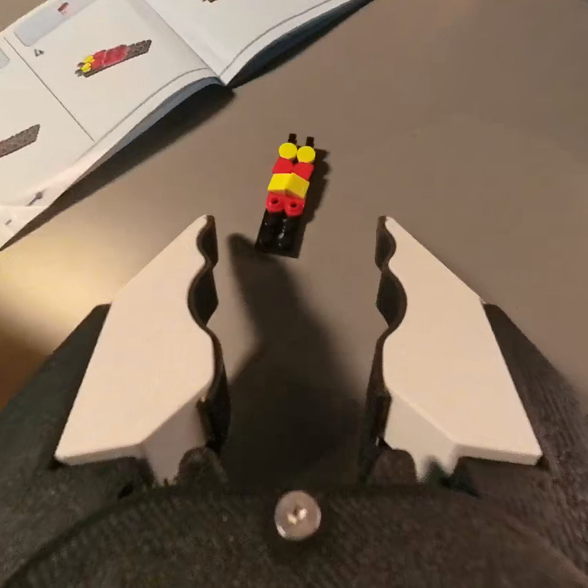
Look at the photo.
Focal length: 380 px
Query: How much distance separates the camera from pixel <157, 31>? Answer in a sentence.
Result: Along the camera's viewing axis, pixel <157, 31> is 17.5 centimeters out.
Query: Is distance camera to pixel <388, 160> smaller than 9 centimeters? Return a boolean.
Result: false
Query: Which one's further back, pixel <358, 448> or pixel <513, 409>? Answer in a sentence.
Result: Of the two, pixel <358, 448> and pixel <513, 409>, the farther is pixel <358, 448>.
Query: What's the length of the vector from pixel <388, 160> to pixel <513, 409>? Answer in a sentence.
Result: The segment joining pixel <388, 160> and pixel <513, 409> has a length of 12.6 centimeters.
